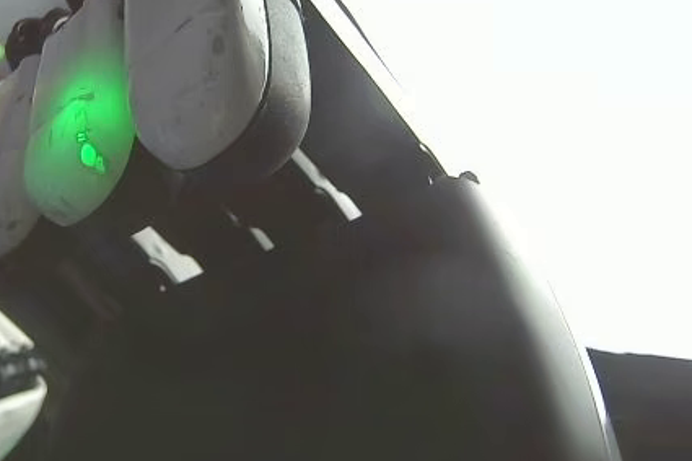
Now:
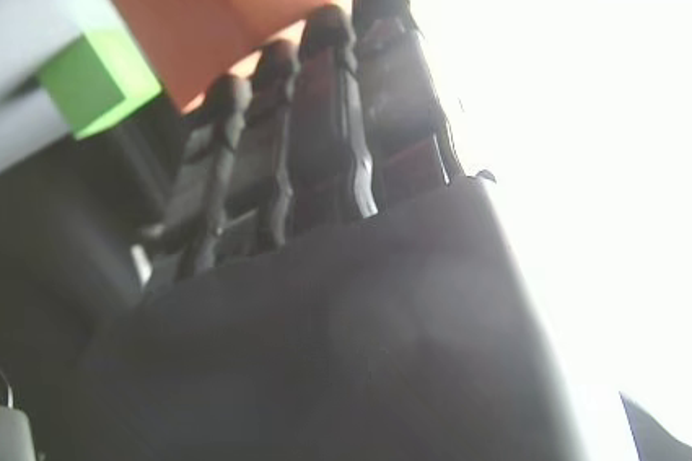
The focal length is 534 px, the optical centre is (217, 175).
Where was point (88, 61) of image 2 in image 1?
out of view
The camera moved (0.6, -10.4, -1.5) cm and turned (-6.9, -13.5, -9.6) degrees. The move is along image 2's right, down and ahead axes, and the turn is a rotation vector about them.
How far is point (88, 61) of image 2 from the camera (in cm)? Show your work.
In image 1: out of view, so can't triangulate
Estimated depth ≈ 42.3 cm
